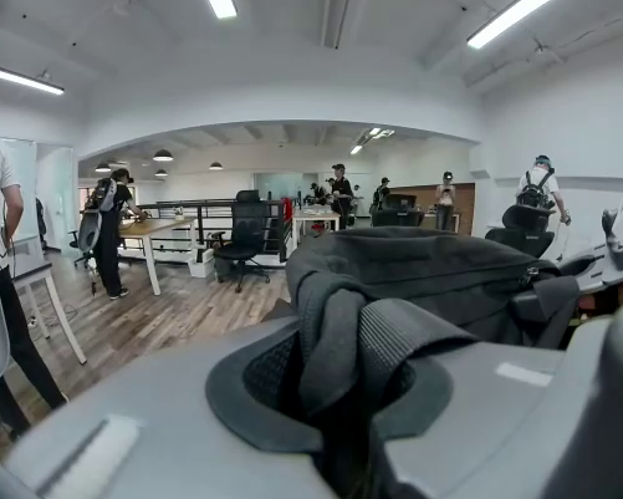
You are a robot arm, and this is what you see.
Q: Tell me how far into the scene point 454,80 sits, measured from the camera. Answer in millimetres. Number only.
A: 2046
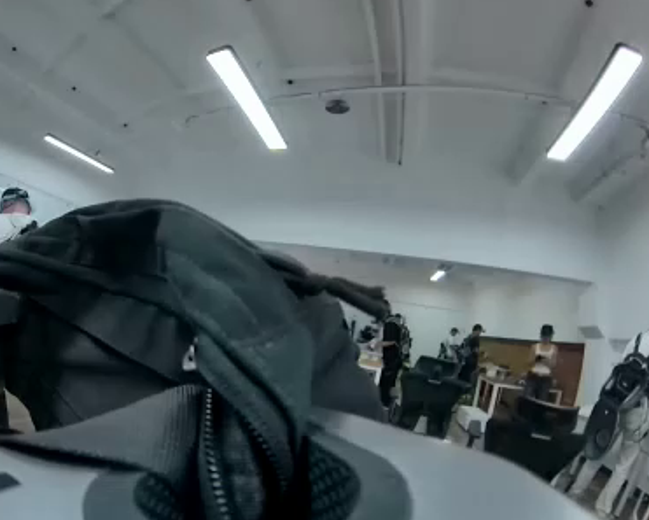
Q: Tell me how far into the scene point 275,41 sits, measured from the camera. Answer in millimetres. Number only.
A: 2190
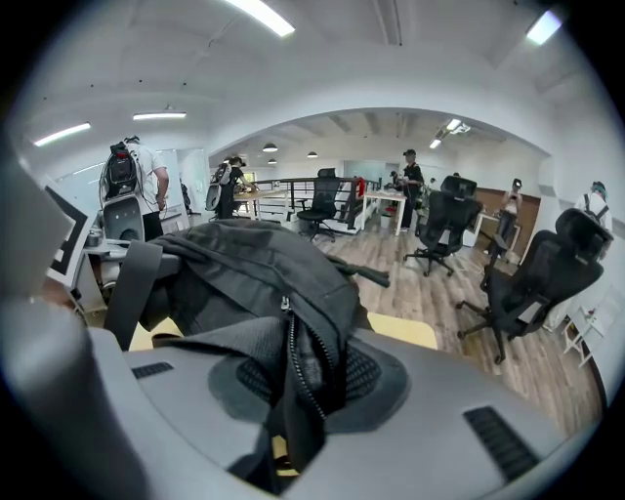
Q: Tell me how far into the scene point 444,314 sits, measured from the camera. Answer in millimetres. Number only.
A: 1025
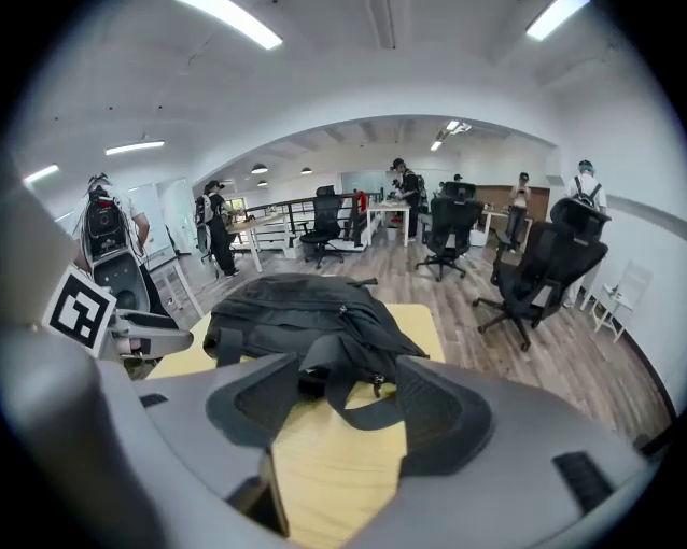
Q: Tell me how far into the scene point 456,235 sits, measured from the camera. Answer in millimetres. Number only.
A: 1530
